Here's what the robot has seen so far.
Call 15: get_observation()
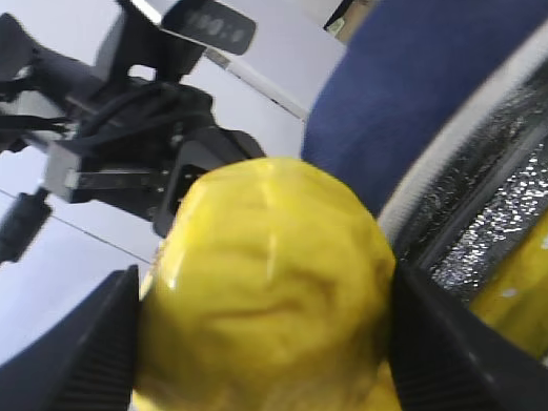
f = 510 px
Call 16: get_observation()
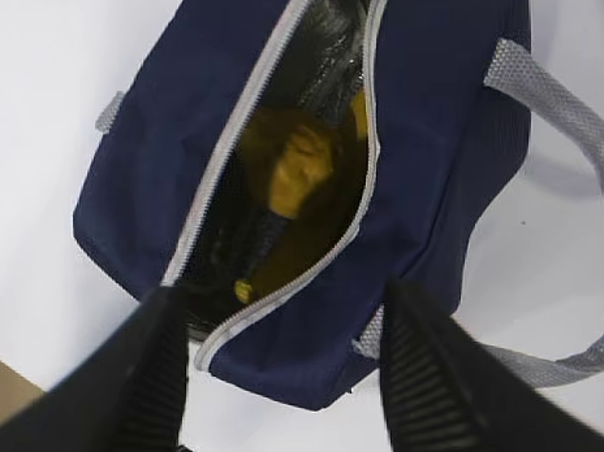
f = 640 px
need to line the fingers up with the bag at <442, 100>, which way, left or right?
right
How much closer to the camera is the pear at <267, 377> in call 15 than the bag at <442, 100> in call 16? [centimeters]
14
